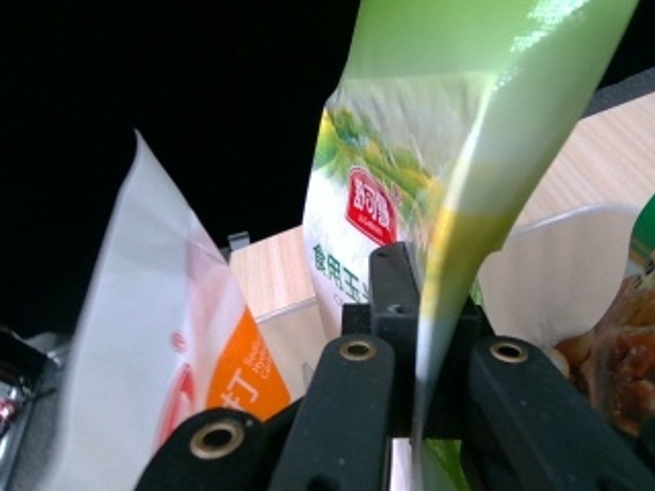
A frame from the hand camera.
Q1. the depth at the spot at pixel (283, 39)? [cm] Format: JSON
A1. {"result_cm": 70.7}

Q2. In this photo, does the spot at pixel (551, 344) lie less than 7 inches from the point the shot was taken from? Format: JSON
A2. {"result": false}

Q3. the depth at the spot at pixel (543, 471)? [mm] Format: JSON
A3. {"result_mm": 46}

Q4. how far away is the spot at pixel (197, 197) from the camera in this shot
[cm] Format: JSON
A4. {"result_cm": 89.9}

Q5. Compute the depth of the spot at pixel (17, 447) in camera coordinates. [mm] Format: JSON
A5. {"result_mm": 1102}

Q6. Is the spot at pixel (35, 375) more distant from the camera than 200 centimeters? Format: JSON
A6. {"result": false}

